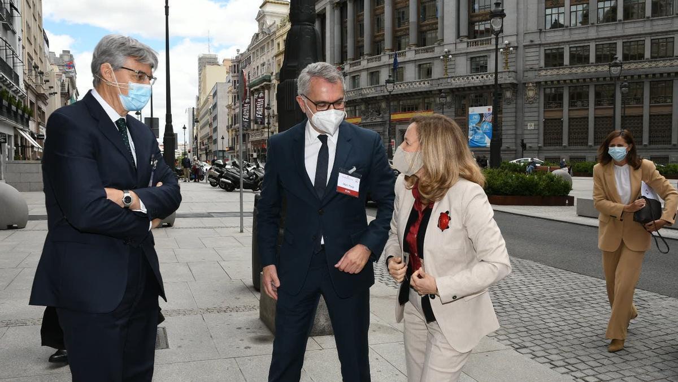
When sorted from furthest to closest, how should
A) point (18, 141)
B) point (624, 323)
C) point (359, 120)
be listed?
point (359, 120) > point (18, 141) > point (624, 323)

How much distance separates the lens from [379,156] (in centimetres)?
314

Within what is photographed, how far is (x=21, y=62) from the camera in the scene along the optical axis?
1866 inches

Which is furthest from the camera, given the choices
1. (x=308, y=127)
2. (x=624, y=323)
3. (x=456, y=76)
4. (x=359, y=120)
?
(x=359, y=120)

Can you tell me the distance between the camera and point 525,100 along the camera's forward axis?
55.0 metres

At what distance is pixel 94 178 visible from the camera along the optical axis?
7.54 feet

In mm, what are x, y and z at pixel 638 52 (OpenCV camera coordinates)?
(27720, -12802, 50719)

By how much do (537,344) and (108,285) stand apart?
3.93 meters

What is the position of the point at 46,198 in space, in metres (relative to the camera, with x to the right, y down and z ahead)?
(-1.30, 0.03, 2.44)

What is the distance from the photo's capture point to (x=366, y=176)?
3.09m

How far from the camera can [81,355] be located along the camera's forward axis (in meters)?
2.39

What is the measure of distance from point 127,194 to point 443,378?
1670mm

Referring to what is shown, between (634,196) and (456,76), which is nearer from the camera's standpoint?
(634,196)

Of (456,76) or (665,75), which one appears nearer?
(665,75)

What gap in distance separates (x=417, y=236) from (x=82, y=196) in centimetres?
151

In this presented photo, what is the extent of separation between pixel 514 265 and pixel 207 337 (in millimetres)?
5669

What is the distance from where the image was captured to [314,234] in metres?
2.93

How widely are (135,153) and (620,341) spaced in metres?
4.31

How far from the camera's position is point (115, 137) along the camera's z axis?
2500mm

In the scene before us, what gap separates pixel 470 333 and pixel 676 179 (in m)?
40.5

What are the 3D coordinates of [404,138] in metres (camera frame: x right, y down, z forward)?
(0.34, -0.27, 2.80)

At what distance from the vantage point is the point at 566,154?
53125mm
